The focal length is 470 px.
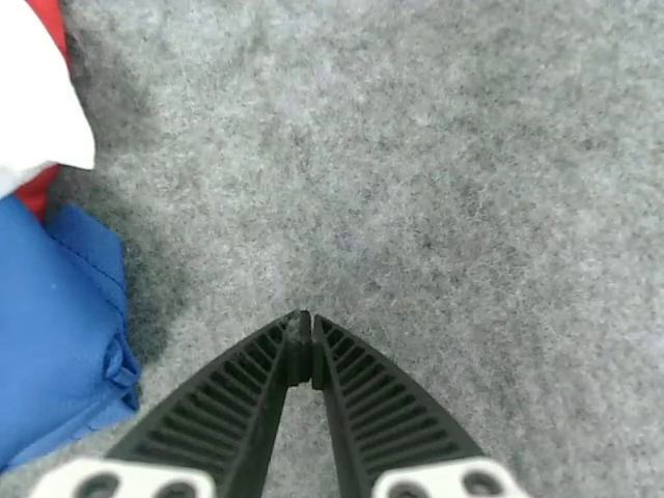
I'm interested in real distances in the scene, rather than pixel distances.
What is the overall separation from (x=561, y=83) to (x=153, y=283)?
13.7cm

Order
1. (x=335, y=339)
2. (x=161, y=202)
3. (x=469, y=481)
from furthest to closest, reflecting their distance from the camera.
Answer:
(x=161, y=202)
(x=335, y=339)
(x=469, y=481)

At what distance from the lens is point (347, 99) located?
14.3 centimetres

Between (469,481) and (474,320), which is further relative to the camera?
(474,320)

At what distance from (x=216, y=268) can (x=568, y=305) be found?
0.339 feet

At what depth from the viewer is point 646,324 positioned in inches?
5.29

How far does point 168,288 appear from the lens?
0.457 feet

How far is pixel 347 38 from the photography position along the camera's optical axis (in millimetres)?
145

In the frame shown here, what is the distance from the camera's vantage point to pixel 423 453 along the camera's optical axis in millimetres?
79

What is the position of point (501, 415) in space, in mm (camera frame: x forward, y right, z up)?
(133, 45, -47)

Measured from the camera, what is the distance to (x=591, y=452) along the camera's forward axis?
0.432ft

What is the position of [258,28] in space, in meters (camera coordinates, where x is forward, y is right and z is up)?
(0.146, -0.026, 0.069)

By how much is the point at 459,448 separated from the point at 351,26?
4.85 inches

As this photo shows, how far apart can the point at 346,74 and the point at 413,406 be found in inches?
3.96

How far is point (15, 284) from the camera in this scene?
0.352 feet

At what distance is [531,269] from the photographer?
13.7cm

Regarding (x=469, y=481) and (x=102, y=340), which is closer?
(x=469, y=481)

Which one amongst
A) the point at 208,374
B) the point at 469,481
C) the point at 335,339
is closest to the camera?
the point at 469,481

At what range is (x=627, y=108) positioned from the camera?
141 mm

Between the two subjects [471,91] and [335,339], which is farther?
[471,91]

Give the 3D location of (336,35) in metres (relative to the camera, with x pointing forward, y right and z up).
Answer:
(0.145, -0.002, 0.066)

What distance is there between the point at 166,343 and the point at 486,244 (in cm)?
9.8
